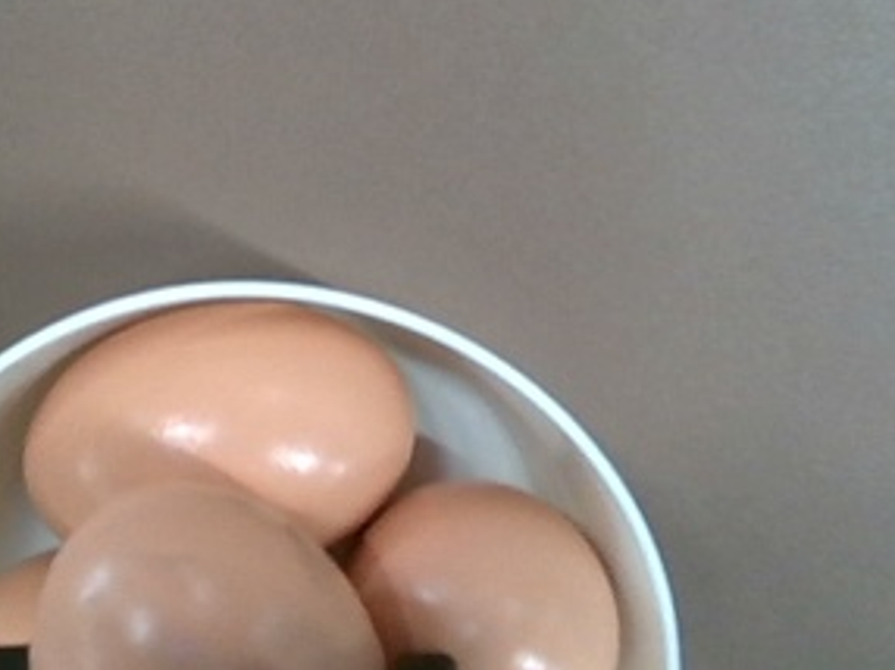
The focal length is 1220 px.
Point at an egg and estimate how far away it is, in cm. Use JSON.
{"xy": [258, 396], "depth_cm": 16.7}
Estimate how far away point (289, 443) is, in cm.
16.7
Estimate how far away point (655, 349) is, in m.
0.20
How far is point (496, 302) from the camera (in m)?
0.20
